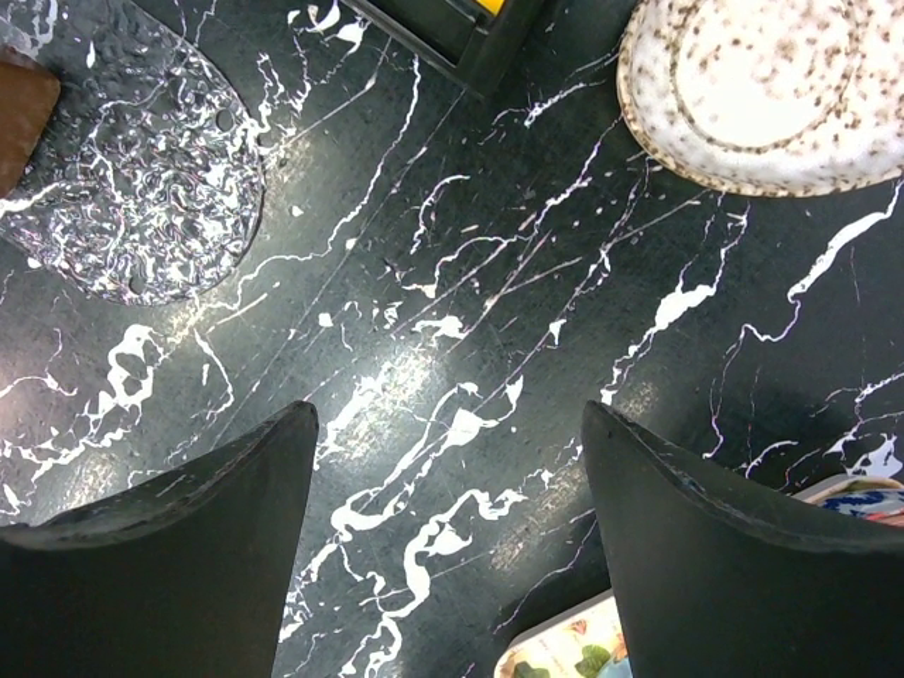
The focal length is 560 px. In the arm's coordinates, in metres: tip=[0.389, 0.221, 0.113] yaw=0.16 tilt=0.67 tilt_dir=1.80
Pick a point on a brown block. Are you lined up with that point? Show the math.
Brown block: pixel (30, 88)
Going straight down, the gripper lands at: (467, 343)
Error right in the picture ≈ -0.169 m
Error up in the picture ≈ 0.106 m
Picture right, in the arm's axes = (cos(yaw), sin(yaw)) = (cos(0.16), sin(0.16)) = (0.987, 0.159)
Picture up, in the arm's axes = (-sin(yaw), cos(yaw)) = (-0.159, 0.987)
Move = error right · picture right + error up · picture up = -0.169 · (0.987, 0.159) + 0.106 · (-0.159, 0.987) = (-0.184, 0.078) m
Goal = tip + move = (0.389, 0.221) + (-0.184, 0.078) = (0.205, 0.299) m
Length of the move = √((-0.184)² + 0.078²) = 0.200 m
Lined up (within 0.02 m)? 0.200 ≥ 0.02, so no
